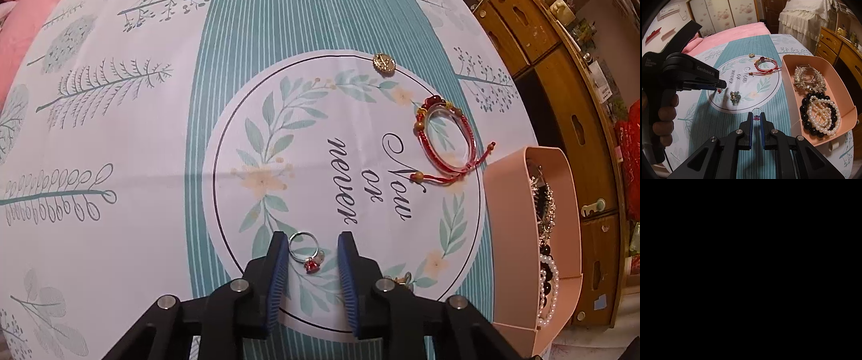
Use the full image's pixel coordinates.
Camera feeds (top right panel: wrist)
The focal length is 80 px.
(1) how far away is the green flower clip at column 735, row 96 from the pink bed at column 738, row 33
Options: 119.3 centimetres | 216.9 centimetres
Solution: 119.3 centimetres
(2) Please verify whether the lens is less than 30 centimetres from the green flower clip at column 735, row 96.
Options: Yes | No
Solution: Yes
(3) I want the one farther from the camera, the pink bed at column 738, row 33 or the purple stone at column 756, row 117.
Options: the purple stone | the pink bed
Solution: the pink bed
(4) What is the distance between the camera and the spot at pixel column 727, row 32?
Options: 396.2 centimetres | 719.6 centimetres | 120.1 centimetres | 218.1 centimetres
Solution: 120.1 centimetres
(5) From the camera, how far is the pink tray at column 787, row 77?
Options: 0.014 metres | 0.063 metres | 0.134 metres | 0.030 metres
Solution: 0.134 metres
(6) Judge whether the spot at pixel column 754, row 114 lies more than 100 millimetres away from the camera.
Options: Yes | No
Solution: Yes
